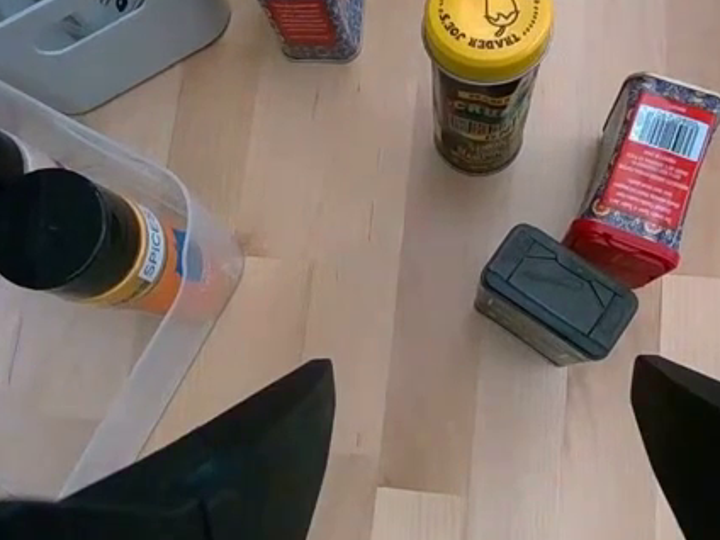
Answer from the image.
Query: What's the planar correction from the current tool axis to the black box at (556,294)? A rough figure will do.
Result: 0.04m to the right, 0.02m down
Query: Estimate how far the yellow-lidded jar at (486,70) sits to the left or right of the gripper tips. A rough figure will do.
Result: 0.01m to the right
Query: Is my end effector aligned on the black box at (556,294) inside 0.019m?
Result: no
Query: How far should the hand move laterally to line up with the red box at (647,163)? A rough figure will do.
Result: 0.08m to the right
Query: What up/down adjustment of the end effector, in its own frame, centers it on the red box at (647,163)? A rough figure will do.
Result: 0.02m up
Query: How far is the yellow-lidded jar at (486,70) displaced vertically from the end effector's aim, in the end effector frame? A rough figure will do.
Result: 0.06m up
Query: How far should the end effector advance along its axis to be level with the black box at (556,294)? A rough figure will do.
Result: approximately 0.11m
